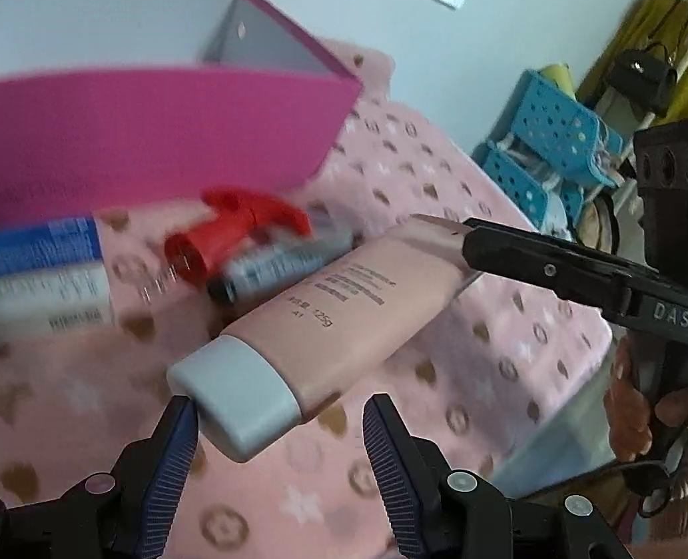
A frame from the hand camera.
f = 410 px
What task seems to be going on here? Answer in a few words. Handling a tube with two grippers
What depth does the camera see the grey cap at 237,402 at? Measure in millimetres. Reply in plain English. About 111mm from the camera.
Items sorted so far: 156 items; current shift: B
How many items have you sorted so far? I have sorted 156 items so far.
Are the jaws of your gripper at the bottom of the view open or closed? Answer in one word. Open
What's the camera depth reading for the open magenta box at 121,142? Measure in millimetres. Reply in plain English. 200mm from the camera.
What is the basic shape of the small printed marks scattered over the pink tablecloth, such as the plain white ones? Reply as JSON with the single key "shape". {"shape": "star"}
Looking at this photo, is the point at 345,153 or the point at 326,440 farther from where the picture was taken? Reply in plain English. My answer is the point at 345,153.
